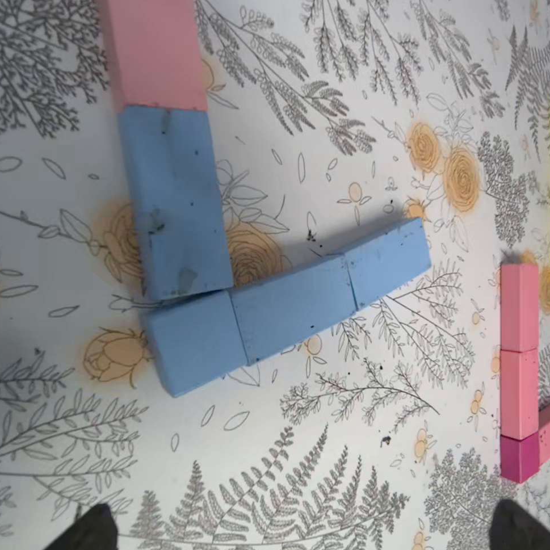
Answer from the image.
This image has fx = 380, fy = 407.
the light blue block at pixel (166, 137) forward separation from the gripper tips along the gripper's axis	77 mm.
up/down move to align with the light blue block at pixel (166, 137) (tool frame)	Up 76 mm.
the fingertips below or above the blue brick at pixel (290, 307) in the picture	Below.
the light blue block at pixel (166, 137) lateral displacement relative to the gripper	Left 45 mm.
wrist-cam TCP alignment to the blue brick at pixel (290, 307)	Left 3 mm, up 13 mm.
